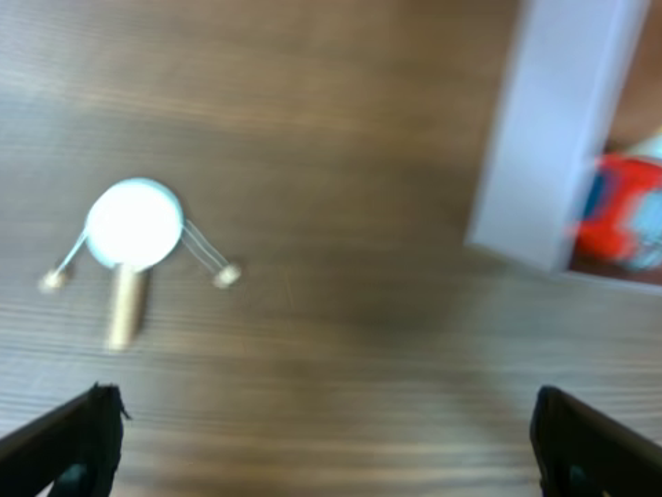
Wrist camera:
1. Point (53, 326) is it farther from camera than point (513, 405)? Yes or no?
no
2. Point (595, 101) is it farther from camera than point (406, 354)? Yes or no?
no
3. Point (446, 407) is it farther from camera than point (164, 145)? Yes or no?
yes
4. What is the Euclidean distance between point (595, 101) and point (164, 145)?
roughly 23.7 cm
